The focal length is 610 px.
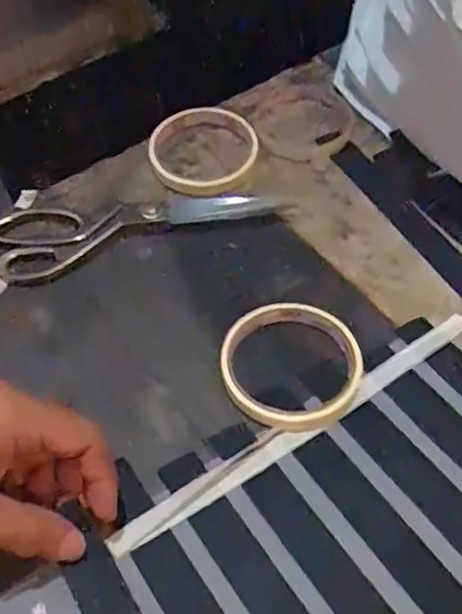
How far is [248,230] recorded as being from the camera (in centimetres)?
46.5

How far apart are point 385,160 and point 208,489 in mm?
311

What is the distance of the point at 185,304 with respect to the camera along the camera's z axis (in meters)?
0.425

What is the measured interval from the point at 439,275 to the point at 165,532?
263mm

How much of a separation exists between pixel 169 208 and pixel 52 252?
0.094m

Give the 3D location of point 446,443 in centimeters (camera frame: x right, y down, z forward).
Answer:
(12.7, 8.1, 36.6)

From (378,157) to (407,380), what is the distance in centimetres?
21.1

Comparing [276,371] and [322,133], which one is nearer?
[276,371]

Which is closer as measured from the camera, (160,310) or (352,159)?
(160,310)

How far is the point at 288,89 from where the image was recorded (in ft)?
1.780

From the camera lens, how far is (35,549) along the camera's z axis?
0.956 ft

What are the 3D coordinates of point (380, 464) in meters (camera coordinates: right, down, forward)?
(0.087, 0.092, 0.361)

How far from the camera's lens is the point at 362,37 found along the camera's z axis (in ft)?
1.834

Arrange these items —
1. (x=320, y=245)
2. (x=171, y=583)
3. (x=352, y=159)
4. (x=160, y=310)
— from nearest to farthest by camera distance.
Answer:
(x=171, y=583) → (x=160, y=310) → (x=320, y=245) → (x=352, y=159)

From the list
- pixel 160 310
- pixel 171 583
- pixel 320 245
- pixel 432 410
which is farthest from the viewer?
pixel 320 245

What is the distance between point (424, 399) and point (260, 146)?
0.253m

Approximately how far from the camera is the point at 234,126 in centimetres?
53.1

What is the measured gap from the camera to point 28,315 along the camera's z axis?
0.426 metres

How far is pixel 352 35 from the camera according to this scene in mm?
575

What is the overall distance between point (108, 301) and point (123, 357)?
4.9 cm

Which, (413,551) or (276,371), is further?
(276,371)

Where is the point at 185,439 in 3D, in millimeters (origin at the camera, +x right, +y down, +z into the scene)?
(-28, 80, 368)

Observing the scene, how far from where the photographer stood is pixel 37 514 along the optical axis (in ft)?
0.954
